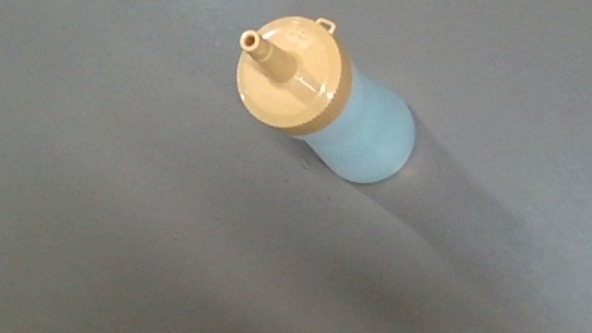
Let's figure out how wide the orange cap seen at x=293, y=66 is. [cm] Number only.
5.4
